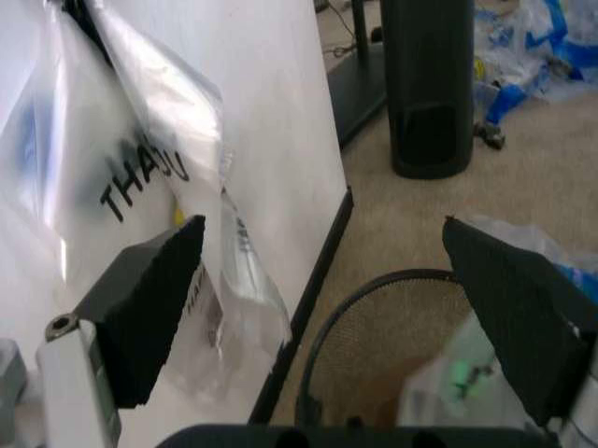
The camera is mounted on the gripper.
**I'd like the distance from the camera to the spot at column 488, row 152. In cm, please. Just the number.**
86.0

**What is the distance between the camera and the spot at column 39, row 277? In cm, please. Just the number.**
25.9

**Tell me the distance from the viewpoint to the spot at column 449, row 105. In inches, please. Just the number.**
30.6

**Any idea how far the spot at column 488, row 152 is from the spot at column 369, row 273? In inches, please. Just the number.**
18.2

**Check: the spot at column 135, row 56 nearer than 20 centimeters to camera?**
no

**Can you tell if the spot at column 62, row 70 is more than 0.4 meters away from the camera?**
no

